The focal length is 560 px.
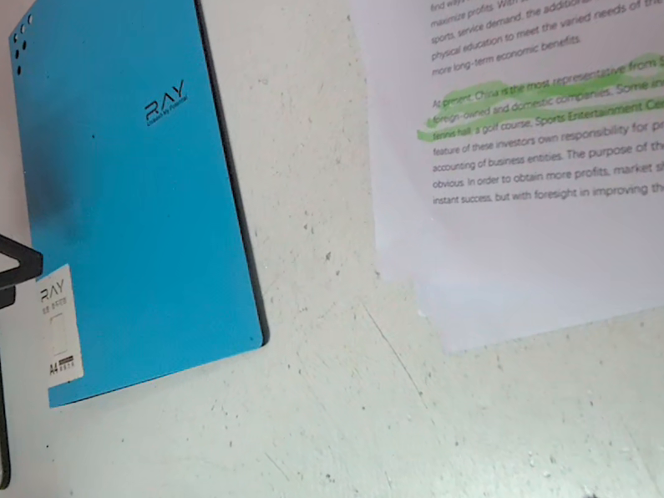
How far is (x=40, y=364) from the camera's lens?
505mm

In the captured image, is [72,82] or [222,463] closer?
[222,463]

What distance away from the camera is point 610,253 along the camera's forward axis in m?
0.197

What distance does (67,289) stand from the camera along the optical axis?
1.503 ft

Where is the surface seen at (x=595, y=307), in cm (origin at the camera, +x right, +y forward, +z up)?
(9.2, 20.1, -1.9)

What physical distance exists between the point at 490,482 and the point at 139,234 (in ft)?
0.880

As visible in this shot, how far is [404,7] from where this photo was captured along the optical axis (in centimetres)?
24.5

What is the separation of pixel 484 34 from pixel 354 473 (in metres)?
0.194

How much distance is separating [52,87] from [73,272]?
0.502ft

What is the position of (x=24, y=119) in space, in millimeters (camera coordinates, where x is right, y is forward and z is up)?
(-285, 507, 113)

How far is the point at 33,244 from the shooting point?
501 mm

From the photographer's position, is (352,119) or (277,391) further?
(277,391)

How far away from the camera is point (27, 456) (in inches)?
20.74

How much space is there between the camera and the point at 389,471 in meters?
0.262

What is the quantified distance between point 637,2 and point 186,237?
262mm

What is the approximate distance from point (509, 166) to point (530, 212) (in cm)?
1.9

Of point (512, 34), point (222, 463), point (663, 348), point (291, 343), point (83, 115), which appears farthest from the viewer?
point (83, 115)

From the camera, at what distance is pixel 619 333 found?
0.647 feet

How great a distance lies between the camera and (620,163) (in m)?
0.194

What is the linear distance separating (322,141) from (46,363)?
357mm

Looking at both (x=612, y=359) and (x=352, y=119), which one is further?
(x=352, y=119)

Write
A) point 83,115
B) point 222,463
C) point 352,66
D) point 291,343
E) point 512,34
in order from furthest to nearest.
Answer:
point 83,115 > point 222,463 > point 291,343 > point 352,66 > point 512,34

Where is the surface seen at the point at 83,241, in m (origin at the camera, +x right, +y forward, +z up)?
(-0.197, 0.438, 0.007)
